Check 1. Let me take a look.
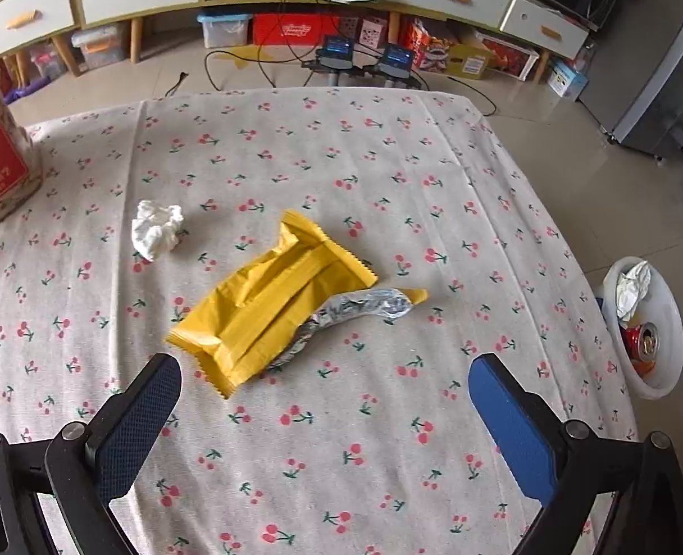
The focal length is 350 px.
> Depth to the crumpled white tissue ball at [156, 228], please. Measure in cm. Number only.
20.0
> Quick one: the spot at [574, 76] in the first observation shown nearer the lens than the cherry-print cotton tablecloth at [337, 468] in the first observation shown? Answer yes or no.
No.
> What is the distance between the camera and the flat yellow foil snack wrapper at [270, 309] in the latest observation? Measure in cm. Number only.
19.0
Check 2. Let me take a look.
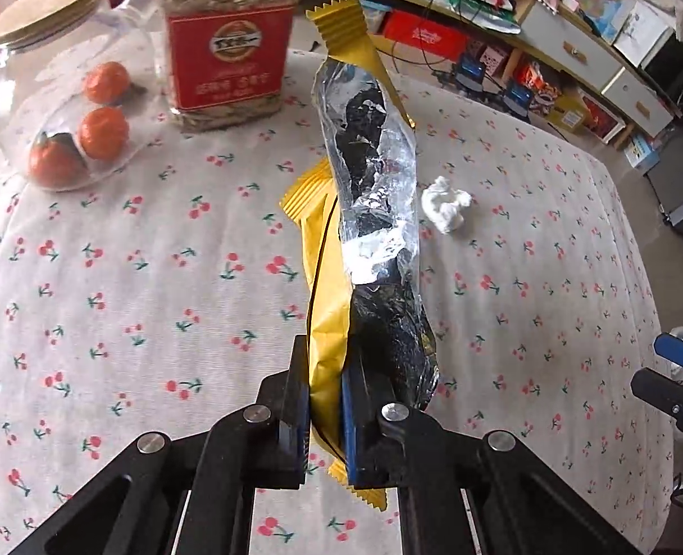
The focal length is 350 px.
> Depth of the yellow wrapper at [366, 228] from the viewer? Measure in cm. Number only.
9.6
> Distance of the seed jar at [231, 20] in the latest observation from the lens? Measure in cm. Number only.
14.9
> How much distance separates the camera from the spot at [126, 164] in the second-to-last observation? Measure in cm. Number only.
23.1
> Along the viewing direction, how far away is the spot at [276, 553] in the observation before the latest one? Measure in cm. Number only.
14.3
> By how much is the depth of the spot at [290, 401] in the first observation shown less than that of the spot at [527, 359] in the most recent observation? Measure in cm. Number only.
3.6
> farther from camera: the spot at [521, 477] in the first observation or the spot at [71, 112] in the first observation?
spot at [71, 112] in the first observation
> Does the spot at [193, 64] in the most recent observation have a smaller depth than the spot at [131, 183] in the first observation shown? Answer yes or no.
Yes.
